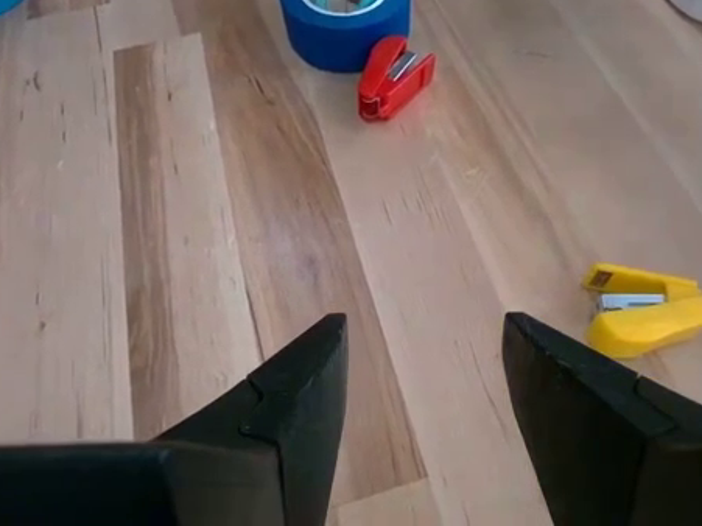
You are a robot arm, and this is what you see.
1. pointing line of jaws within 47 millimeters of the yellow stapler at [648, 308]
No
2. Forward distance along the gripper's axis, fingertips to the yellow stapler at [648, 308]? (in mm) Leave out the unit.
47
